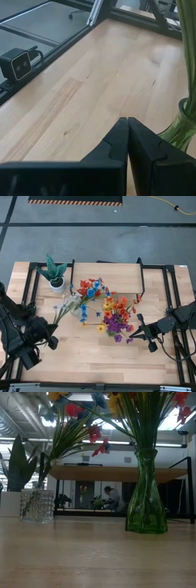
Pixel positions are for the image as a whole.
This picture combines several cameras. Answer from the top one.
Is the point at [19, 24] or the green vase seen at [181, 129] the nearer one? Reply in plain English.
The green vase seen at [181, 129] is in front.
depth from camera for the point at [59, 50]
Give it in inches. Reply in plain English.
About 17.1 inches from the camera.
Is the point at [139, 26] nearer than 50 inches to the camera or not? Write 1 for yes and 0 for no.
1
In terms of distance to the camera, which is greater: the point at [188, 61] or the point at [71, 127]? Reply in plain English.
the point at [71, 127]
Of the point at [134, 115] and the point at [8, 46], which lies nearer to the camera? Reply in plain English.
The point at [134, 115] is nearer.
